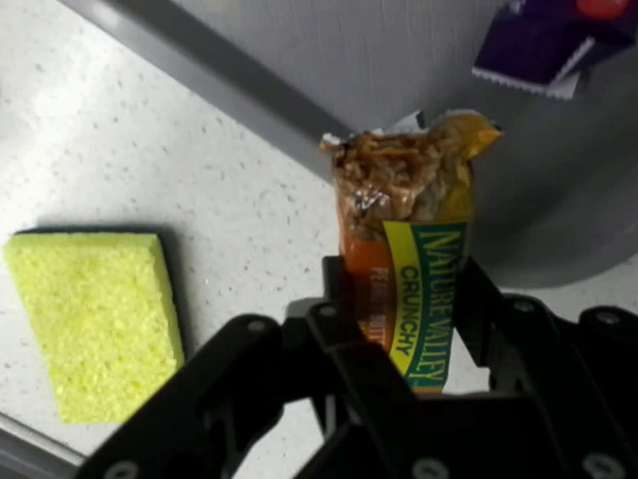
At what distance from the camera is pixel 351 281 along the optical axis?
152 mm

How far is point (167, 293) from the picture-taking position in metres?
0.23

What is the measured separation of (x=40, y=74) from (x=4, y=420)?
214 mm

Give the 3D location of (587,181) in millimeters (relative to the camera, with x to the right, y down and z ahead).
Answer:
(113, -25, 207)

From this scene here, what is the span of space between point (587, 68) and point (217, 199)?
155mm

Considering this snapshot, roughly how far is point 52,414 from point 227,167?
194 mm

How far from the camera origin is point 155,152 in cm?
21.2

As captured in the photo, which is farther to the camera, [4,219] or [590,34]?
[4,219]

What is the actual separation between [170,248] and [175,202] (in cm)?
2.5

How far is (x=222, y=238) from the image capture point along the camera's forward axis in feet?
0.75

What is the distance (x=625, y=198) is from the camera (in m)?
0.20

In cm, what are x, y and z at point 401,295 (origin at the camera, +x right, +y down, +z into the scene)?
(2.5, 1.7, 15.0)

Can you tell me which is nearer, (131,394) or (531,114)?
(531,114)

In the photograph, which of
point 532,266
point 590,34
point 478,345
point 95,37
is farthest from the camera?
point 532,266

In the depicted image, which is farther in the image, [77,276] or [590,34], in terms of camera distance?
[77,276]

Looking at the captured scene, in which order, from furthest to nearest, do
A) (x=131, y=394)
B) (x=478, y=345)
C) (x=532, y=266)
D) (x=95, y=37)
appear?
1. (x=131, y=394)
2. (x=532, y=266)
3. (x=95, y=37)
4. (x=478, y=345)

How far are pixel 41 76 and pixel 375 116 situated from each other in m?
0.14

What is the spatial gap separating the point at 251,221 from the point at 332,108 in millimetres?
64

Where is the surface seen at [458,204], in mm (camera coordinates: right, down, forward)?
(40, -10, 139)

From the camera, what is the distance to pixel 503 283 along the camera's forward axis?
21.2cm

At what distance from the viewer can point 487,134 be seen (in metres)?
0.14

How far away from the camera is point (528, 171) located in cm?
20.6

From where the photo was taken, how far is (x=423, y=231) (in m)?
0.14
